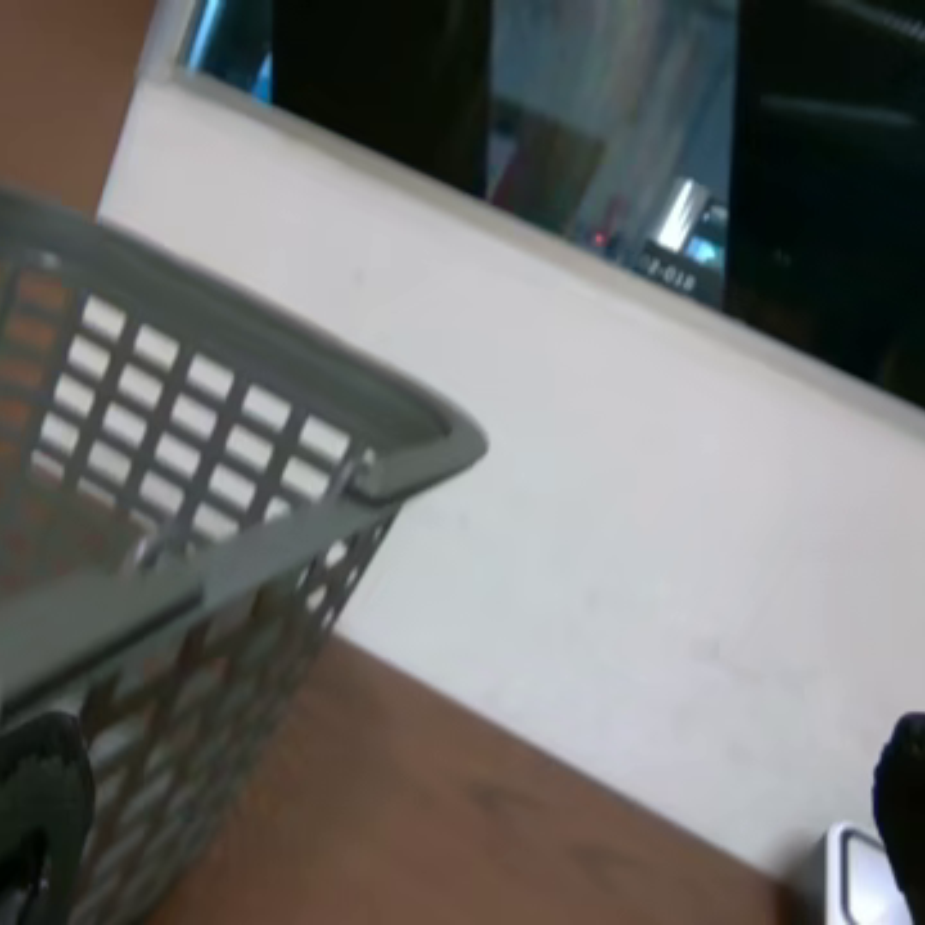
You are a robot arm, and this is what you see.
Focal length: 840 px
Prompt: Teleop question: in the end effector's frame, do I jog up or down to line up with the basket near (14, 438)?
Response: Down.

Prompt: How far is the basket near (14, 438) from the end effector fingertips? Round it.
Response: 44cm.

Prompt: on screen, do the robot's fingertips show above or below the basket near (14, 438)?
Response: Below.

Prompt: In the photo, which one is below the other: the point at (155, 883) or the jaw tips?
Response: The point at (155, 883).

